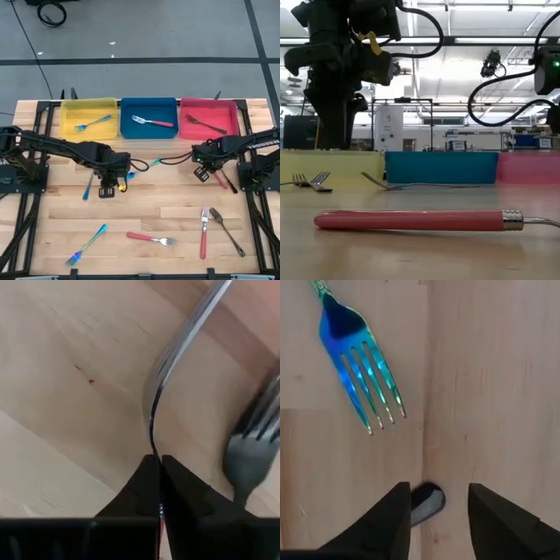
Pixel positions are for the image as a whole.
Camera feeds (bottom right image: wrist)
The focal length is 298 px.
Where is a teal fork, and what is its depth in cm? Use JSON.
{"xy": [360, 378], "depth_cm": 15.6}
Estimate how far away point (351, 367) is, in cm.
15.5
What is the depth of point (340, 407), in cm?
15.9
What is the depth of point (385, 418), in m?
0.16
